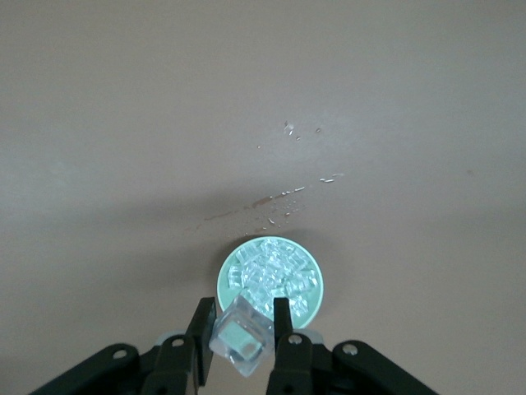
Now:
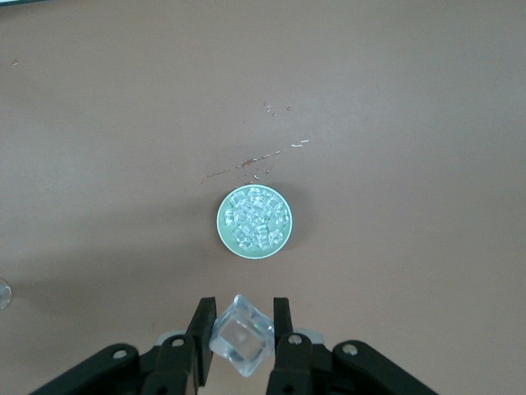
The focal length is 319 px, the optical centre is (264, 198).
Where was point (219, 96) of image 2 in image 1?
[223, 112]
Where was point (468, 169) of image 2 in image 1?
out of view
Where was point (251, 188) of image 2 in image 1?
[266, 239]
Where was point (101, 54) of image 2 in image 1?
[65, 51]
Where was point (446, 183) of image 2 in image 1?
[525, 234]
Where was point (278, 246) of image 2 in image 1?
[301, 321]
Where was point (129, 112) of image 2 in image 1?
[101, 130]
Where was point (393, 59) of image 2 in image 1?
[458, 69]
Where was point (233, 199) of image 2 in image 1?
[240, 253]
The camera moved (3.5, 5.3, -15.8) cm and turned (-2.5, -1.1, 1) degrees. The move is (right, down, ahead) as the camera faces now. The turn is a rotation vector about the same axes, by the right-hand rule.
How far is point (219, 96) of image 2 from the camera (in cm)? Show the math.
Same point in image 1: (223, 112)
Lens distortion: small
Corrected for the turn = (223, 112) rotated by (2.5, 1.1, -1) degrees = (227, 98)
Shift in x = 227 - 219 = 8 px, too small to triangulate
Estimated depth ~ 58.6 cm
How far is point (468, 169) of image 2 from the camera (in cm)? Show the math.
Same point in image 1: out of view, so can't triangulate
Estimated depth ~ 59.6 cm
